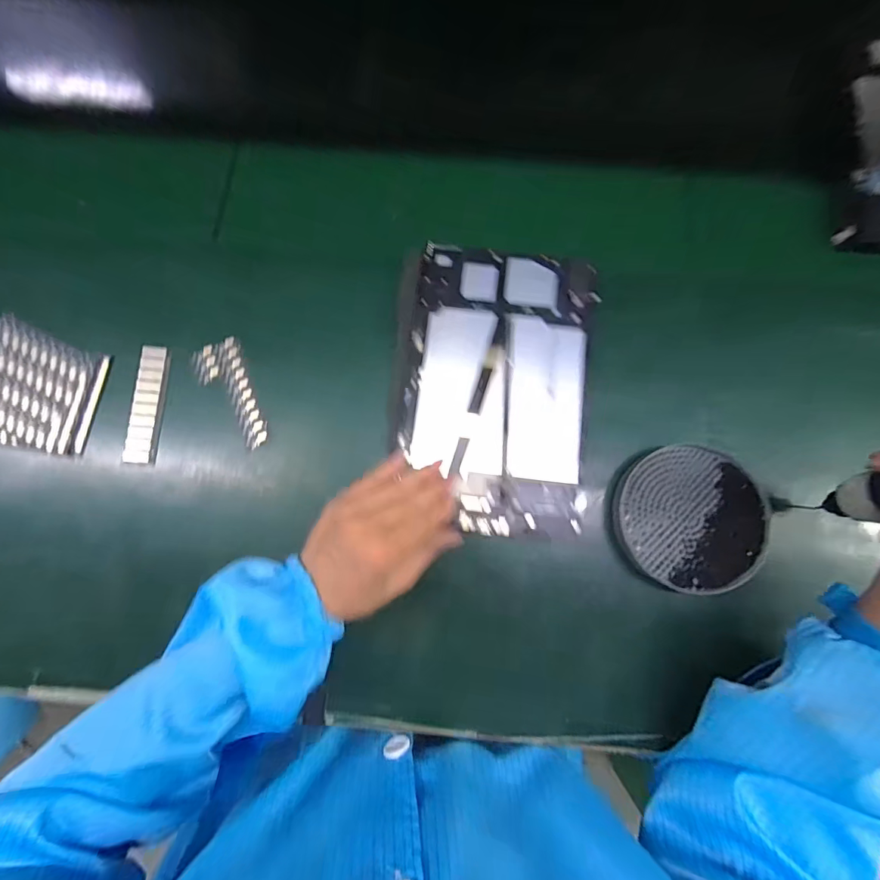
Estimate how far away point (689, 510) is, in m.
0.336
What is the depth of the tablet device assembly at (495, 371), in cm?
35.5
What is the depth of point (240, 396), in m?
0.367
